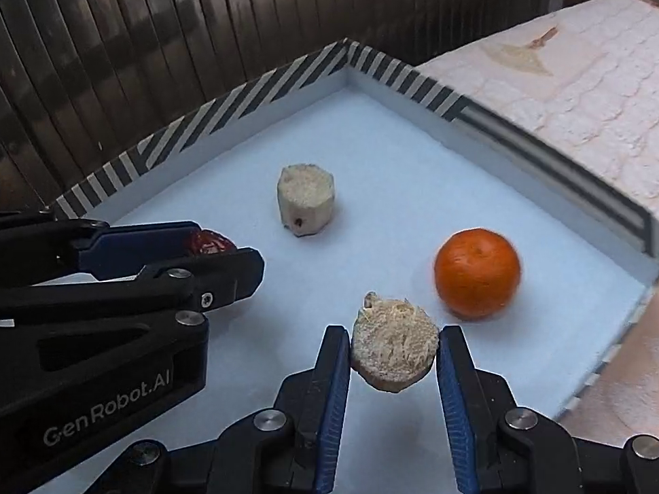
Q: In the picture, if the plastic-wrapped white radish at pixel x=304, y=188 slid a little to the left, would the sideways gap between the plastic-wrapped white radish at pixel x=304, y=188 and the orange at pixel x=477, y=268 widen?
A: Yes
Q: Looking from the bottom of the picture upward, is the plastic-wrapped white radish at pixel x=304, y=188 seen earlier than the orange at pixel x=477, y=268?
A: No
Q: Suppose a robot must pull the orange at pixel x=477, y=268, not push it, so it lines up with the image centre. Which side of the orange at pixel x=477, y=268 should the gripper hold, left or right?
A: Left
